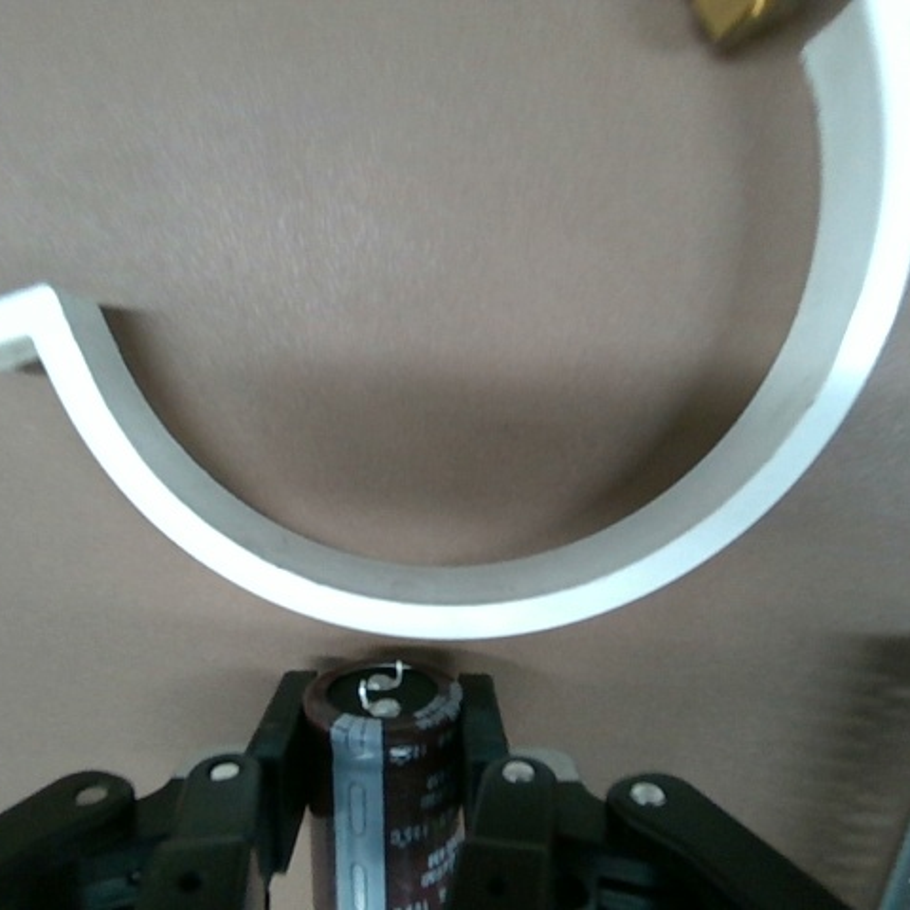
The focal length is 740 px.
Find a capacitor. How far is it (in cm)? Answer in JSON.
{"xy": [382, 719], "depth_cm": 12.8}
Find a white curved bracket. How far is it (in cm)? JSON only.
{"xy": [867, 67], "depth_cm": 12.4}
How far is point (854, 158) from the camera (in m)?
0.134
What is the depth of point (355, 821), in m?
0.127
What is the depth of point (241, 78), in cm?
14.7
